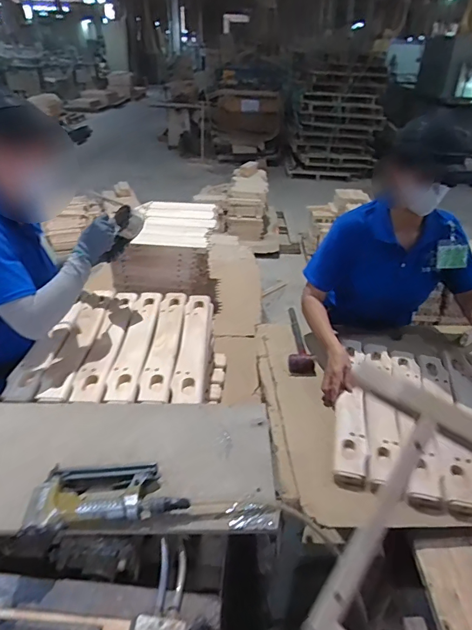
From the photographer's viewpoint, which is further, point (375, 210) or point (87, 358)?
point (375, 210)

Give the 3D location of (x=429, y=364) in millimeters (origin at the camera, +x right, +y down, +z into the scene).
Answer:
(546, 140, 1222)

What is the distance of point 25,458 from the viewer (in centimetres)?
78.3

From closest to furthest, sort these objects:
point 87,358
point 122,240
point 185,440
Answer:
1. point 185,440
2. point 87,358
3. point 122,240

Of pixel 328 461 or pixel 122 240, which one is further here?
pixel 122 240

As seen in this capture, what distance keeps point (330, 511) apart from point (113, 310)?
804 mm

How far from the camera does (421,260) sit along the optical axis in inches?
49.38

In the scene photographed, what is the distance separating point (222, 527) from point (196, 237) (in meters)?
1.030

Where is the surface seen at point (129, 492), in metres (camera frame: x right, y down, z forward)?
(-0.174, 0.289, 0.704)

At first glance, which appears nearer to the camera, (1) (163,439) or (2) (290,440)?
(1) (163,439)

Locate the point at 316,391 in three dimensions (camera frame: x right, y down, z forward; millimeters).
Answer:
(214, 204, 1155)

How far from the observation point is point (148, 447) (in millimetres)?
817

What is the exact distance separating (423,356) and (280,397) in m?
0.459

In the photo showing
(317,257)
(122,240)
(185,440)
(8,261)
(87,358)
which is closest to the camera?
(185,440)

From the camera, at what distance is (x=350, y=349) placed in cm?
127.9

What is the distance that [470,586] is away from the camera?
78.1cm

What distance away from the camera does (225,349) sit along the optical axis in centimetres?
150.6

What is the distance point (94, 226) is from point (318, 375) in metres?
0.713

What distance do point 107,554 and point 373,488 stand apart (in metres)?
0.527

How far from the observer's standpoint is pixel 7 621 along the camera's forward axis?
1.918 feet

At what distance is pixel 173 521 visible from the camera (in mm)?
700

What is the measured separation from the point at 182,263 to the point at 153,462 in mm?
874

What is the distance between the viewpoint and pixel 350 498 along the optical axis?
87.9 cm
